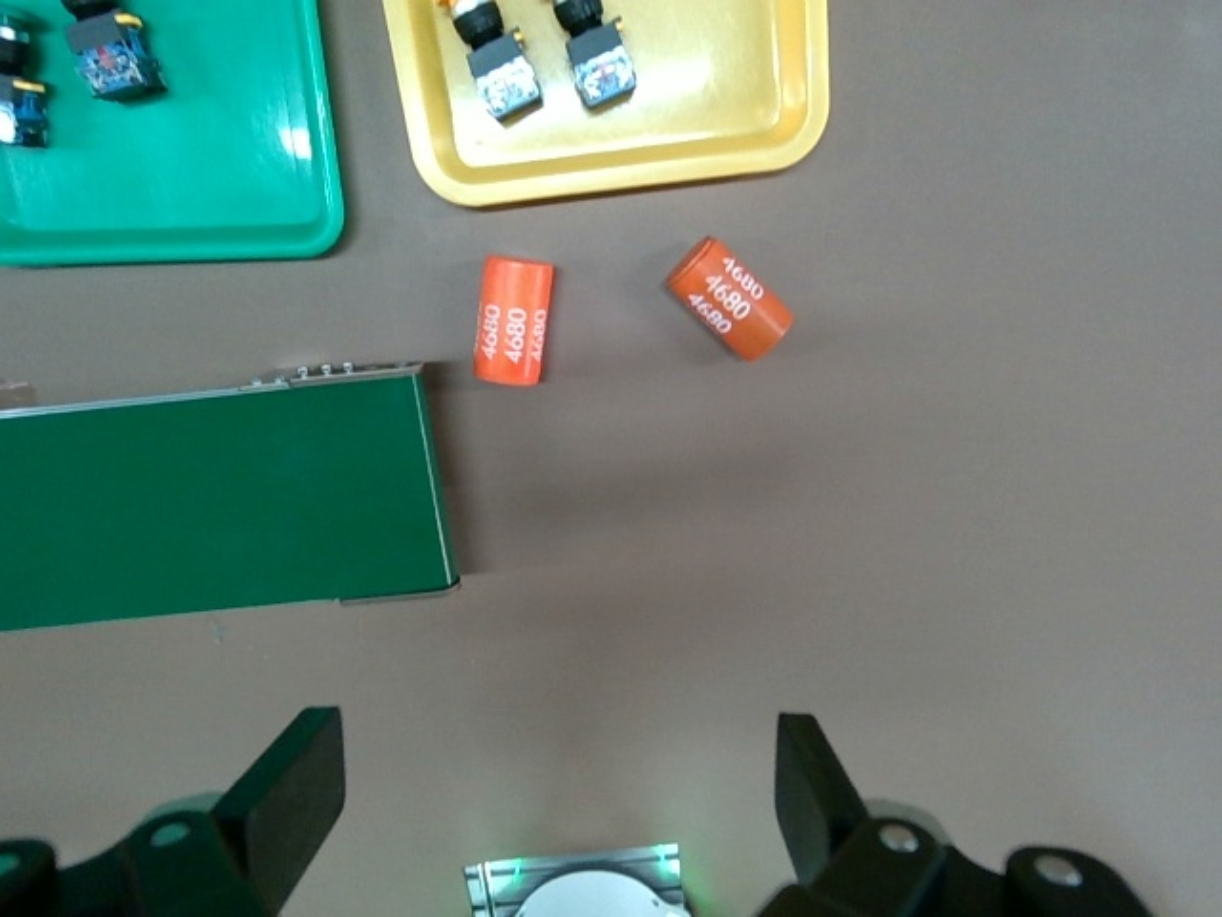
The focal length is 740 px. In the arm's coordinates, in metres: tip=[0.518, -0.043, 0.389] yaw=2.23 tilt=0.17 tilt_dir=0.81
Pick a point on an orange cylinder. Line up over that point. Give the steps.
Orange cylinder: at (711, 281)
Going straight down, the gripper lands at: (581, 393)
Offset right in the image ≈ 0.086 m
Offset up in the image ≈ 0.081 m
Image right, in the arm's axes = (cos(yaw), sin(yaw)) = (cos(2.23), sin(2.23)) = (-0.612, 0.790)
Image up, in the arm's axes = (-sin(yaw), cos(yaw)) = (-0.790, -0.612)
Move = offset right * image right + offset up * image up = 0.086 * (-0.612, 0.790) + 0.081 * (-0.790, -0.612) = (-0.117, 0.018) m
Goal = tip + move = (0.518, -0.043) + (-0.117, 0.018) = (0.401, -0.025) m
Length of the move = sqrt((-0.117)^2 + 0.018^2) = 0.118 m
Already lined up (within 0.02 m)? 0.118 >= 0.02, so no
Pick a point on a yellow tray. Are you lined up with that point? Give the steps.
Yellow tray: at (728, 100)
Going straight down, the gripper lands at: (581, 393)
Offset right in the image ≈ 0.100 m
Offset up in the image ≈ 0.197 m
Image right, in the arm's axes = (cos(yaw), sin(yaw)) = (cos(2.23), sin(2.23)) = (-0.612, 0.790)
Image up, in the arm's axes = (-sin(yaw), cos(yaw)) = (-0.790, -0.612)
Move = offset right * image right + offset up * image up = 0.100 * (-0.612, 0.790) + 0.197 * (-0.790, -0.612) = (-0.217, -0.042) m
Goal = tip + move = (0.518, -0.043) + (-0.217, -0.042) = (0.301, -0.085) m
Length of the move = sqrt((-0.217)^2 + (-0.042)^2) = 0.221 m
Lined up (within 0.02 m)? 0.221 >= 0.02, so no
